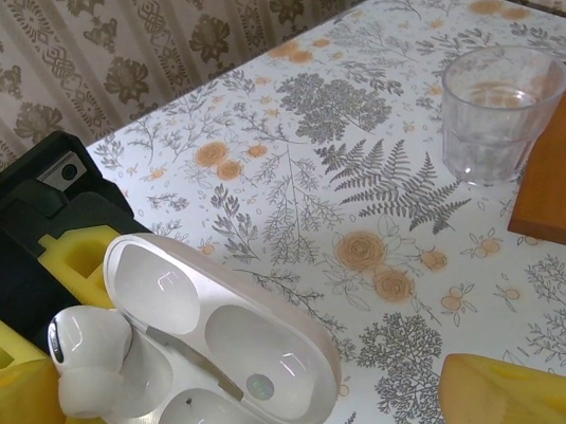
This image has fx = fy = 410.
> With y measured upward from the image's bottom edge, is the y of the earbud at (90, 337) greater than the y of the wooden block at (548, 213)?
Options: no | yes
no
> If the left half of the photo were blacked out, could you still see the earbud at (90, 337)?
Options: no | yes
no
